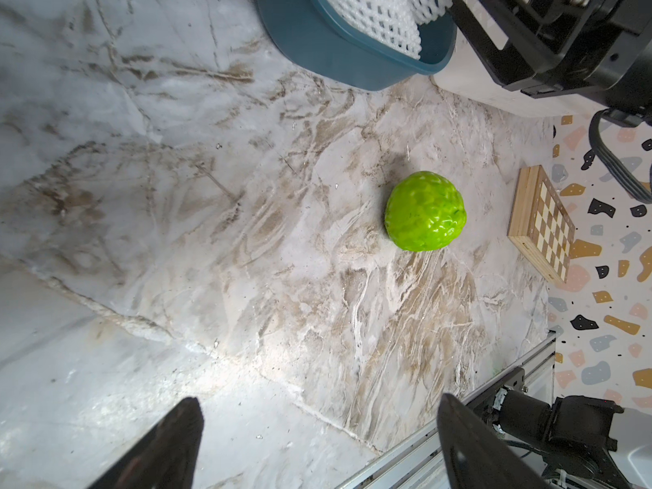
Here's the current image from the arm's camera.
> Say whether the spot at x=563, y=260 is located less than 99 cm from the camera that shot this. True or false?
True
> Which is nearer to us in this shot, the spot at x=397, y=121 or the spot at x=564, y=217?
The spot at x=397, y=121
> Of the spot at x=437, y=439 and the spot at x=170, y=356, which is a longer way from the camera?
The spot at x=437, y=439
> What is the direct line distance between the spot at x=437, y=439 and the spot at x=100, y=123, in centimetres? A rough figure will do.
45 cm
